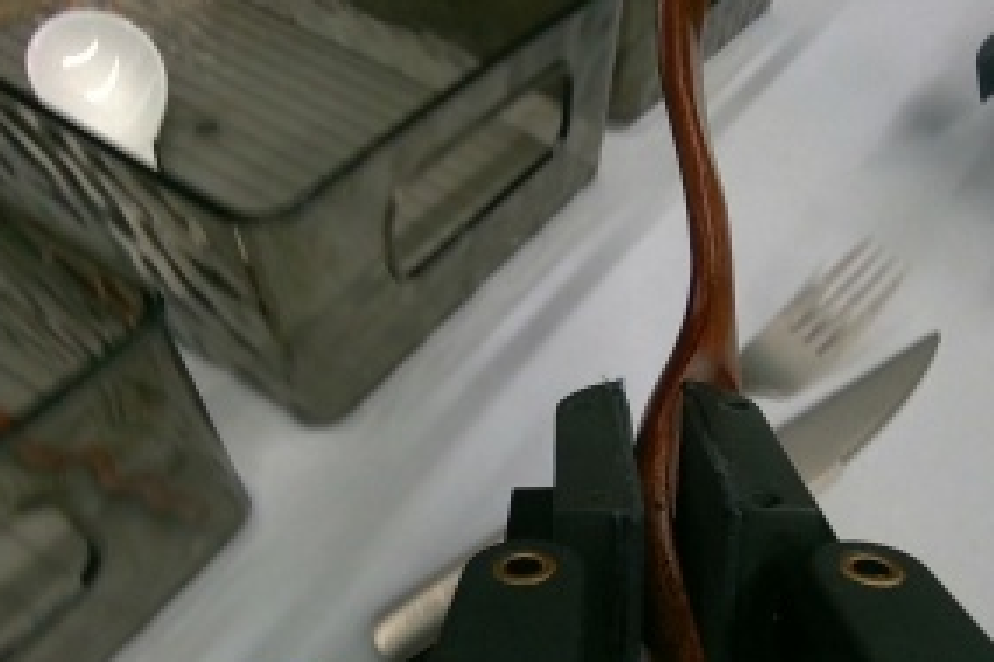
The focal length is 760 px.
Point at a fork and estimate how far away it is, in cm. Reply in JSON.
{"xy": [799, 348], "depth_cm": 24.7}
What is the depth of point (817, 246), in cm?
27.9
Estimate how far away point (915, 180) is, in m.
0.310
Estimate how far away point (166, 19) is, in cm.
31.9
